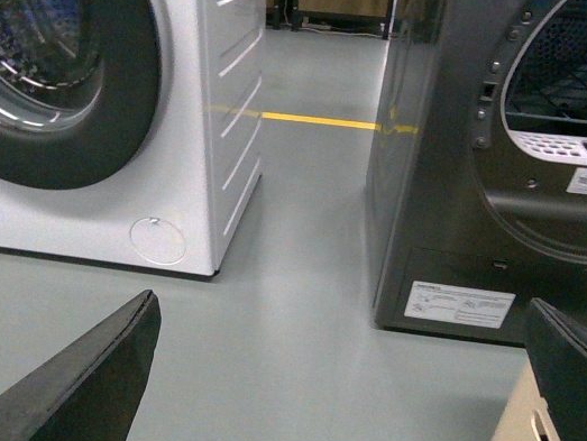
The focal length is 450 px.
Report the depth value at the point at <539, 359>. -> Depth: 9.3 centimetres.
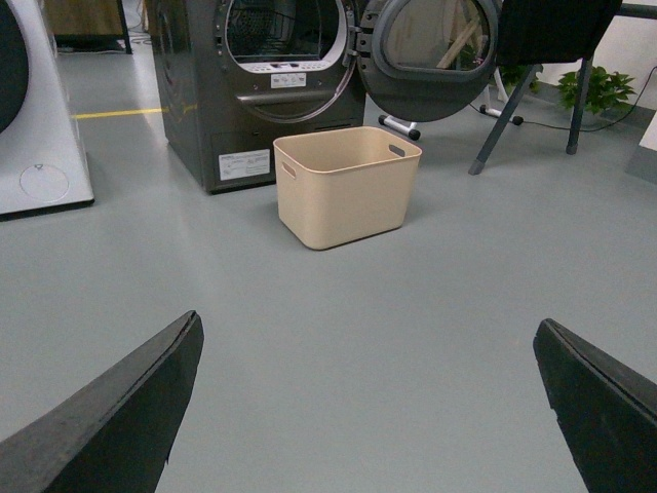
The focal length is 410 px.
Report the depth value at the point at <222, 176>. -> Depth: 137.9 centimetres.
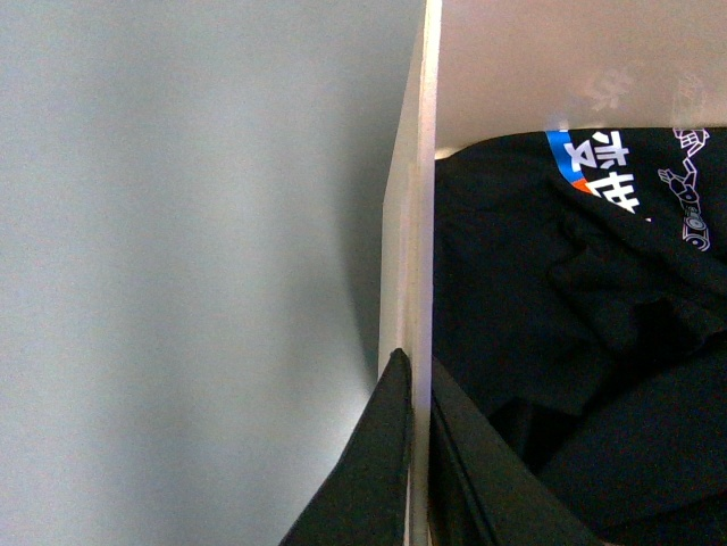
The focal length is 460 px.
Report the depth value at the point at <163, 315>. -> Depth: 34.5 centimetres.
